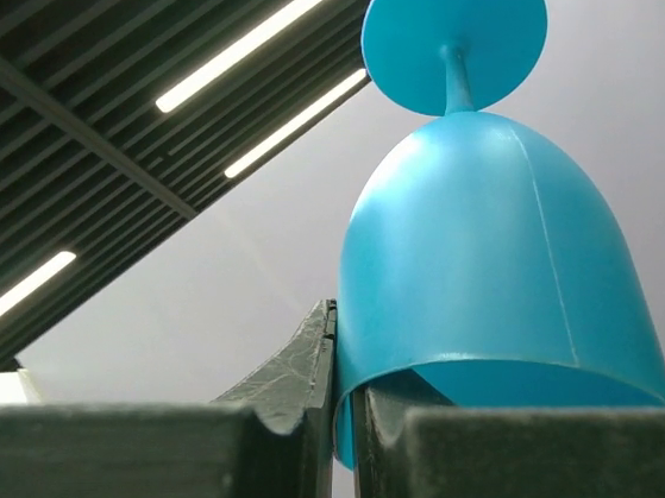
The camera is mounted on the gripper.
the spot at column 182, row 103 observed depth: 8 feet.
depth of the spot at column 205, row 92: 8 feet.
the spot at column 205, row 92 / the spot at column 433, row 306 distance: 8 feet.
